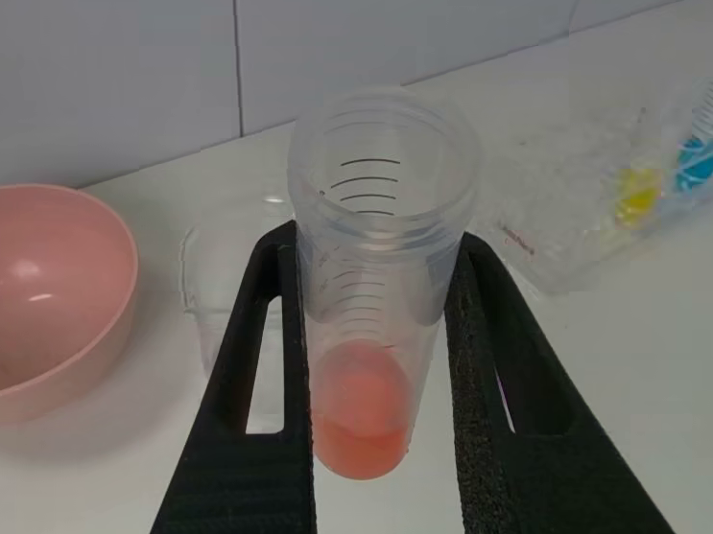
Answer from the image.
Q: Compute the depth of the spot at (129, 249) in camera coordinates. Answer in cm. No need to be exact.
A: About 33 centimetres
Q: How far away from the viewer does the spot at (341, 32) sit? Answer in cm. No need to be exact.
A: About 51 centimetres
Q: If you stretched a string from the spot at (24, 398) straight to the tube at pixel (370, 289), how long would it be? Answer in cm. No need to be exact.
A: About 24 centimetres
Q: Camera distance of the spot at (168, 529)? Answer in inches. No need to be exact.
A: About 3 inches
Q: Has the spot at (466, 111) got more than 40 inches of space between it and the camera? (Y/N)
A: N
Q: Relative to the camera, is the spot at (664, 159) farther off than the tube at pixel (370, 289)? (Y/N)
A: Y
